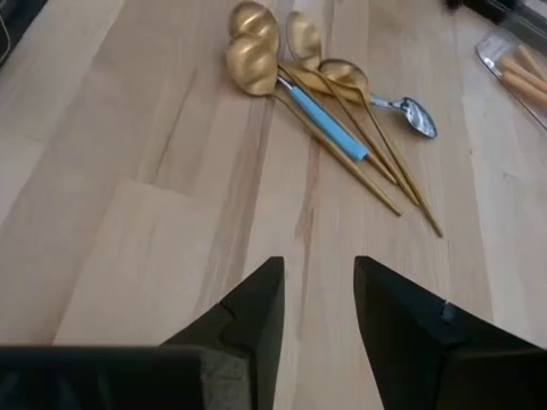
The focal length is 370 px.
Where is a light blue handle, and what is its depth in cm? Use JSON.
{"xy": [354, 149], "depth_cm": 32.1}
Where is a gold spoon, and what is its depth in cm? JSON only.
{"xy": [342, 72], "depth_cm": 35.3}
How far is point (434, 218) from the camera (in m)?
0.338
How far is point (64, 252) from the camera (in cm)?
20.5
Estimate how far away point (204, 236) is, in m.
0.243
